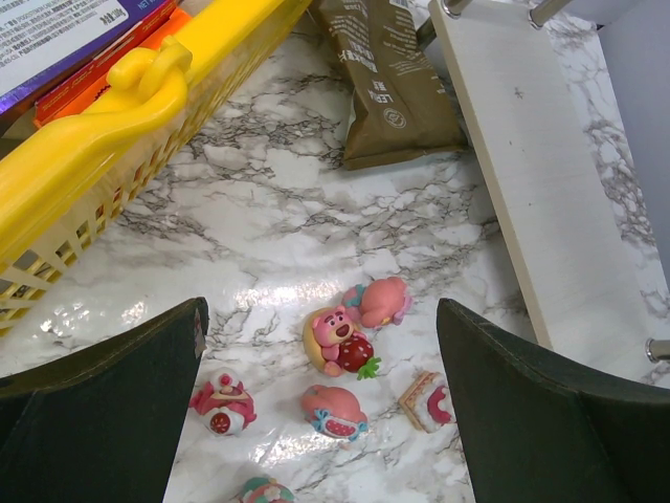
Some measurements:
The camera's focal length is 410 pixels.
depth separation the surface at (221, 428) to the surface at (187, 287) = 3 inches
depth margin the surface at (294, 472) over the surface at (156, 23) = 5 inches
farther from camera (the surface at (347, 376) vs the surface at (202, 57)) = the surface at (347, 376)
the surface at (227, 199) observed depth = 15 inches
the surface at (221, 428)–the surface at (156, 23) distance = 10 inches
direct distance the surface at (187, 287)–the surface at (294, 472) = 7 inches
